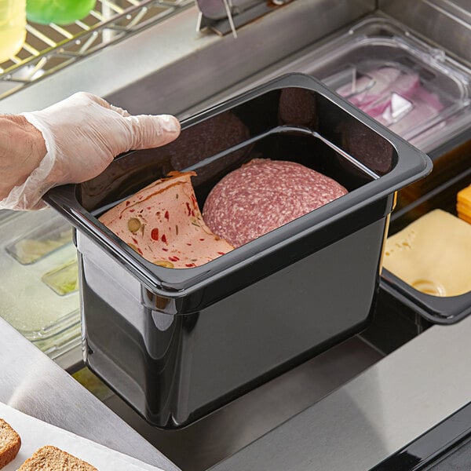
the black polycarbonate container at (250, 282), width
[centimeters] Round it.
Approx. 18 centimeters.
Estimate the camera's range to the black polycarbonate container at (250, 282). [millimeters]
Approx. 945 millimeters.
